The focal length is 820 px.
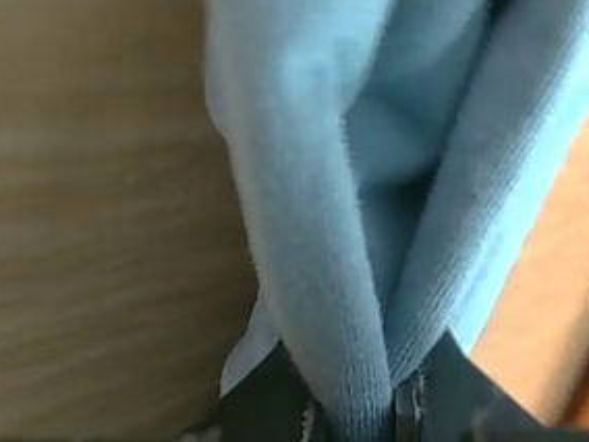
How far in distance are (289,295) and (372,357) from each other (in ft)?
0.040

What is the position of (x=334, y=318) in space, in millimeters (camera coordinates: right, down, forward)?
(5, 11, 97)

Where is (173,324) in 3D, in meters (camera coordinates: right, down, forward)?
(-0.030, 0.026, 0.213)

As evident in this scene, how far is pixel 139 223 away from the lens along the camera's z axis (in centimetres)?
18.6

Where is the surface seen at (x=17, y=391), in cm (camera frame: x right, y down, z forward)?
(-6.0, 3.7, 18.6)

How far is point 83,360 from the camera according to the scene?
7.70 inches

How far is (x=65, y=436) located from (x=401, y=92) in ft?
0.420

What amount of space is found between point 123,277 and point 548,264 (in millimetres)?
284

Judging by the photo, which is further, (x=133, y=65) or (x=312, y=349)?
(x=133, y=65)

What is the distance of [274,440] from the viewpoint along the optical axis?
0.263 feet

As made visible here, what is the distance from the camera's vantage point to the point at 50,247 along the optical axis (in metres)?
0.172

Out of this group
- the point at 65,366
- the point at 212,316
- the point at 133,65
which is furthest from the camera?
the point at 212,316

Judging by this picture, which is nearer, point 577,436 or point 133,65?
point 577,436

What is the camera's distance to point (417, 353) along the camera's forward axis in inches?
4.11

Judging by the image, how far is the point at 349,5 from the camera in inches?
4.28

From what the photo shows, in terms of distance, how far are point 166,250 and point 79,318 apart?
0.082 ft

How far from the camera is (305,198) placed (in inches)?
3.89

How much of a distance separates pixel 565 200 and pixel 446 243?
30.4 centimetres

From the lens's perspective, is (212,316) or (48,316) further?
(212,316)

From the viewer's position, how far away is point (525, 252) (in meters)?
0.382

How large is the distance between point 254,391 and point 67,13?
0.277 ft

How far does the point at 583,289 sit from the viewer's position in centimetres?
49.5

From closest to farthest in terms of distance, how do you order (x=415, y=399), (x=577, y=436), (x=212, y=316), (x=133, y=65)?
(x=577, y=436) < (x=415, y=399) < (x=133, y=65) < (x=212, y=316)
